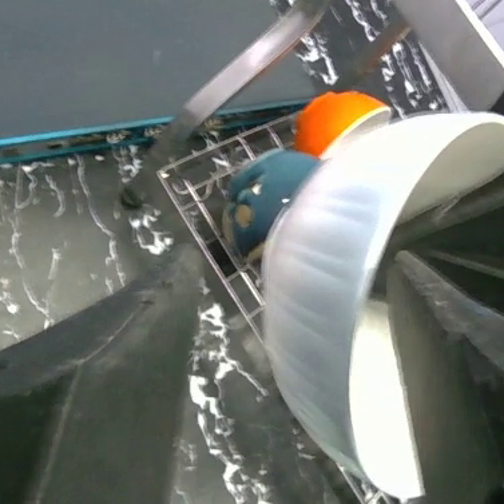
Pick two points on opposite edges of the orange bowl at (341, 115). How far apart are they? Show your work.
Actual size ≈ 9.2 cm
Edge pixels: (294, 141), (374, 98)
Size in pixels = sqrt((374 - 294)^2 + (141 - 98)^2) = 91 px
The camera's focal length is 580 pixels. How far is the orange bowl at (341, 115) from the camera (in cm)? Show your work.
Depth = focal length * actual size / size in pixels = 580 * 9.2 / 91 = 58.6 cm
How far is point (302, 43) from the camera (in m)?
0.793
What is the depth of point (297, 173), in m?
0.484
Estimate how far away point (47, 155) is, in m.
0.528
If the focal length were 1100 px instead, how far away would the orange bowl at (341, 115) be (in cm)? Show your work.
Depth = focal length * actual size / size in pixels = 1100 * 9.2 / 91 = 111.2 cm
